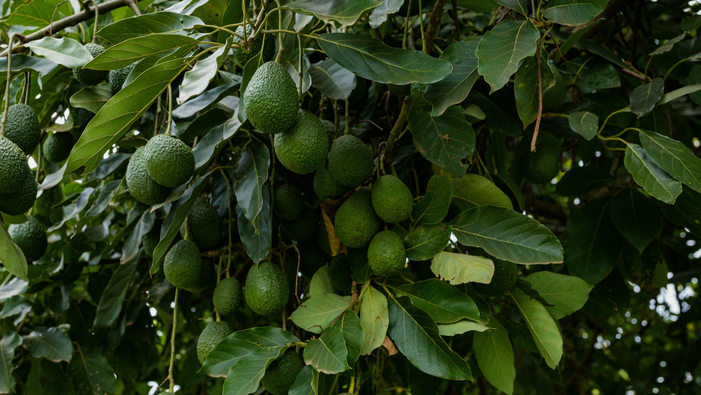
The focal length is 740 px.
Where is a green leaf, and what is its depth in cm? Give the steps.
Location: (382, 59)
Opposite edges: (319, 42), (446, 76)
Size in pixels = √((446 − 319)² + (76 − 42)²) = 131 px
Real size ≈ 16.0 cm
Distance from the camera = focal length × real size / size in pixels = 740 × 16.0 / 131 = 90.4 cm
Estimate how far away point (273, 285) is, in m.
1.014
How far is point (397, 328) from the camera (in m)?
0.943
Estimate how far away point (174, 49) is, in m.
0.939
